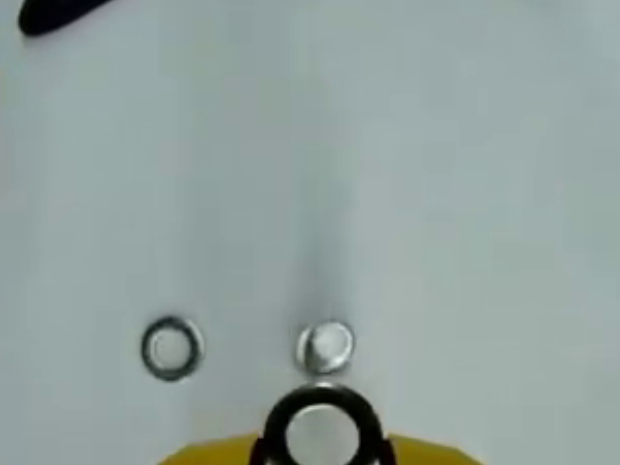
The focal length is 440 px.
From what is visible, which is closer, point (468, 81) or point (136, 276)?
point (136, 276)

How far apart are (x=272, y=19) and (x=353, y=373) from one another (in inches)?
9.89

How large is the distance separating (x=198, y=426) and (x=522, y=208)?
0.231 metres

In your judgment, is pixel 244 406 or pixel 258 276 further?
pixel 258 276

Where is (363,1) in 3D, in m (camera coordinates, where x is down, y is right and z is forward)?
(-0.183, 0.042, 0.310)

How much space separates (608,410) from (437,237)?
16.2 centimetres

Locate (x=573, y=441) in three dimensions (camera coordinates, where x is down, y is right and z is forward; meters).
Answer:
(0.124, 0.160, 0.208)

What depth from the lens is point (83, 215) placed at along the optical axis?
9.60 inches

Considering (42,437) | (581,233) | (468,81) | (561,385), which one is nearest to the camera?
(42,437)

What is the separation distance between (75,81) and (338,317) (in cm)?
25.1

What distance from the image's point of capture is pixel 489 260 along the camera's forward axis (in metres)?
0.244

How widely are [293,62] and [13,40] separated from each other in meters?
0.257

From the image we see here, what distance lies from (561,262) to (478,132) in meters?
0.101

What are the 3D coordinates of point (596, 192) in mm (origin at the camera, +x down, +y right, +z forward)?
(-31, 204, 264)

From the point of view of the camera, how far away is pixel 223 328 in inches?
8.88

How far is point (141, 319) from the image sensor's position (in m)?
0.225

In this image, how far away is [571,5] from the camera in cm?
33.4

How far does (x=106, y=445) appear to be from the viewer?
0.200 metres

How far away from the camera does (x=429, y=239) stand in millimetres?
246

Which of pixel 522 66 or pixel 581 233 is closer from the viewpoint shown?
pixel 581 233

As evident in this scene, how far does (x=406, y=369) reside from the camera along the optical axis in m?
0.221

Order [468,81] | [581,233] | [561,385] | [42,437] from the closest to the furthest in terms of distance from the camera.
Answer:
1. [42,437]
2. [561,385]
3. [581,233]
4. [468,81]

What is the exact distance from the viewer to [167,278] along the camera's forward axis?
0.233 metres
